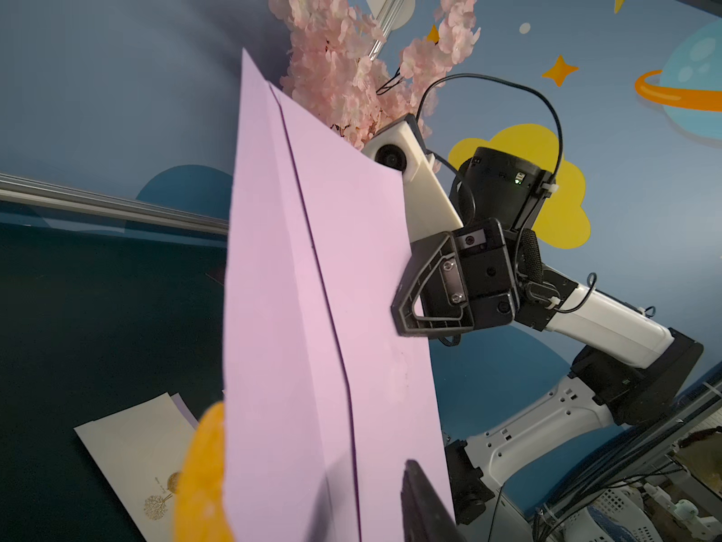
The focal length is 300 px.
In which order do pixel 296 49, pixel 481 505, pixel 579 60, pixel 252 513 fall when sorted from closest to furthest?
pixel 252 513 < pixel 481 505 < pixel 296 49 < pixel 579 60

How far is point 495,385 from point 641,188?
47.6cm

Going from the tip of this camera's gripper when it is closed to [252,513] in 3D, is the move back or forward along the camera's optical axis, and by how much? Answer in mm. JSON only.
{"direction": "back", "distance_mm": 26}

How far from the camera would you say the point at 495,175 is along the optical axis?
274mm

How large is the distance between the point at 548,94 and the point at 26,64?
0.882m

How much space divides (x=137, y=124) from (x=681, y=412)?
1.069 metres

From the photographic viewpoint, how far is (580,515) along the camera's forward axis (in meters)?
0.671

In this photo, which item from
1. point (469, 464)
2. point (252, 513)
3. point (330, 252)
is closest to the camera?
point (252, 513)

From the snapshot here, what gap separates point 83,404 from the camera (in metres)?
0.321

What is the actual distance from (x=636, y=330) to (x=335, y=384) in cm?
40.3

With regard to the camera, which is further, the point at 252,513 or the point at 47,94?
the point at 47,94

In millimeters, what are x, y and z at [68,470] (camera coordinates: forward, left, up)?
(269, 287, -181)

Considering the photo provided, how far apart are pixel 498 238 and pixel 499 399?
0.663 m

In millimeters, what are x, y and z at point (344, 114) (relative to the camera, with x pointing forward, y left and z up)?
(480, 27, 222)

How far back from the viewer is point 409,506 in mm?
75

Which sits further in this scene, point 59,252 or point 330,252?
point 59,252

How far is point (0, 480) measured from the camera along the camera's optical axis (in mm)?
237

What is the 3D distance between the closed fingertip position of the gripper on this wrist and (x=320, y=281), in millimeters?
56

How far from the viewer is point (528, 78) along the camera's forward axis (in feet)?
2.284

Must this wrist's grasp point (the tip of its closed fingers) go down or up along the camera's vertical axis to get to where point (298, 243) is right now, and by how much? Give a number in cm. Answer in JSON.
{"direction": "up", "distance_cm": 6.5}

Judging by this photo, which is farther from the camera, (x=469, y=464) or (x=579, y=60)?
(x=579, y=60)

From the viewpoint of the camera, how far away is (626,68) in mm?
629

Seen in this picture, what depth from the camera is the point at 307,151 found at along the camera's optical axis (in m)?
0.109

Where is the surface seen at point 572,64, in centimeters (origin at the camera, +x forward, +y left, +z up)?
(66.5, -42.4, 38.7)

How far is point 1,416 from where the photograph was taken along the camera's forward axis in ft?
0.884

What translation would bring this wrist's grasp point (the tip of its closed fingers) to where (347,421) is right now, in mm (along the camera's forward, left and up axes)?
(8, 1, 10)

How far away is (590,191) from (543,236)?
112mm
